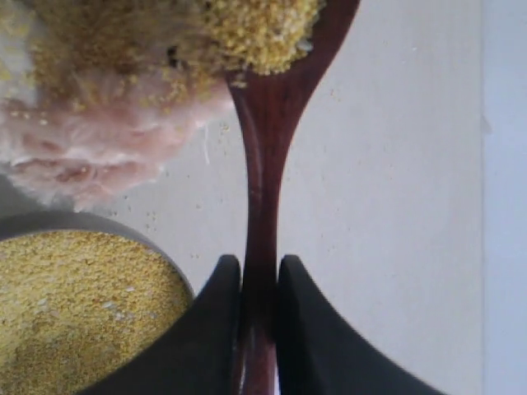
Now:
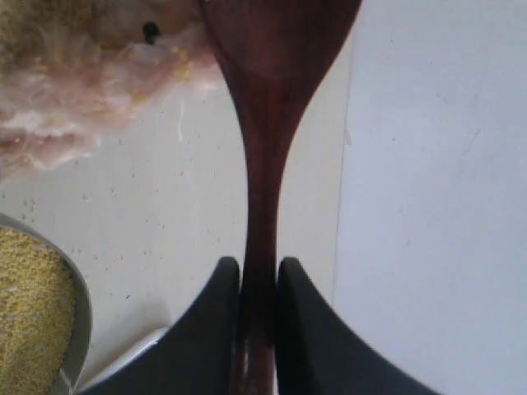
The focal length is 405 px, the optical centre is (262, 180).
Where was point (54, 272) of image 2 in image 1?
[165, 275]
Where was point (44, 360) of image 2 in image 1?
hidden
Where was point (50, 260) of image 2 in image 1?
[160, 263]
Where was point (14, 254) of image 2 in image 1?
[128, 258]
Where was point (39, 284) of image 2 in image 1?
[152, 285]
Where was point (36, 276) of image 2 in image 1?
[149, 278]
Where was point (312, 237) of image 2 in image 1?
[449, 242]
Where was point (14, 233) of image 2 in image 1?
[126, 239]
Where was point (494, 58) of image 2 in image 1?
out of view
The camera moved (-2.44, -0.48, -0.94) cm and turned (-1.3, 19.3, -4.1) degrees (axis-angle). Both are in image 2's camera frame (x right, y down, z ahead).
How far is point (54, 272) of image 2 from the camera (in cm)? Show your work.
Match in image 1: (165, 275)
Lens distortion: small
Corrected for the turn = (165, 275) rotated by (1.3, -19.3, 4.1) degrees = (-5, 266)
Shift in x = -5 − 54 = -59 px
Pixels from centre = -5 − 262 = -267 px
Depth = (focal length × move right − pixels from centre × move ahead) / shift = (405 × (-2.44) − (-267) × (-0.94)) / (-59) = (-988.2 − 250.98) / (-59) = -1239.18 / (-59) = 21.0 cm
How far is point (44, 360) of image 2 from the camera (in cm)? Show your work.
Match in image 1: hidden, so can't triangulate
Estimated depth ≈ 21.4 cm
